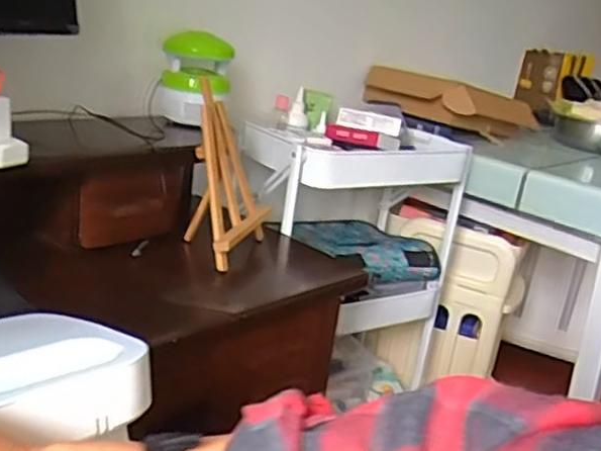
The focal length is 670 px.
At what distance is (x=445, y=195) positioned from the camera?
1.69 meters

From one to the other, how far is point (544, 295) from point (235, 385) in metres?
1.34

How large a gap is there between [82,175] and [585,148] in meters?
1.27

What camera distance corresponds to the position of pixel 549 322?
2103 millimetres

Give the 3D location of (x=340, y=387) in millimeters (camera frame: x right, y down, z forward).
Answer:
(92, 370, 1537)

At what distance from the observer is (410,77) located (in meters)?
1.56

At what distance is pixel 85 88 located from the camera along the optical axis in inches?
55.11

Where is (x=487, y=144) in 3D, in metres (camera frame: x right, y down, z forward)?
(0.454, -0.198, 1.660)

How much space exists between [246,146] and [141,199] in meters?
0.34

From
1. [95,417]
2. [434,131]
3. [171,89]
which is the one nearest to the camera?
[95,417]

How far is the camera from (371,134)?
1372mm

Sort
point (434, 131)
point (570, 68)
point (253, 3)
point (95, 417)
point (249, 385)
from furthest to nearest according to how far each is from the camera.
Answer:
point (570, 68), point (434, 131), point (253, 3), point (249, 385), point (95, 417)

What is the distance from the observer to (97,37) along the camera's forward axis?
1.30 metres

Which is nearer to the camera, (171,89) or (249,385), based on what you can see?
(249,385)

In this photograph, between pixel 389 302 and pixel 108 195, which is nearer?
pixel 108 195

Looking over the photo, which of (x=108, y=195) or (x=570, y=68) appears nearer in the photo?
(x=108, y=195)

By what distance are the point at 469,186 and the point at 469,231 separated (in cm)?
21.0

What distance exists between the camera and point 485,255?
168.1 cm

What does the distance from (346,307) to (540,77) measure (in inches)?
48.30

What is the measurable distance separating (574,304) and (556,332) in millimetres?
112

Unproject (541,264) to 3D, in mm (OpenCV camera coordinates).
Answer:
(697, 112, 1976)

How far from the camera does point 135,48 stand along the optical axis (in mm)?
1323

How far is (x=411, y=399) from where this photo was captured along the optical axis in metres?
0.34
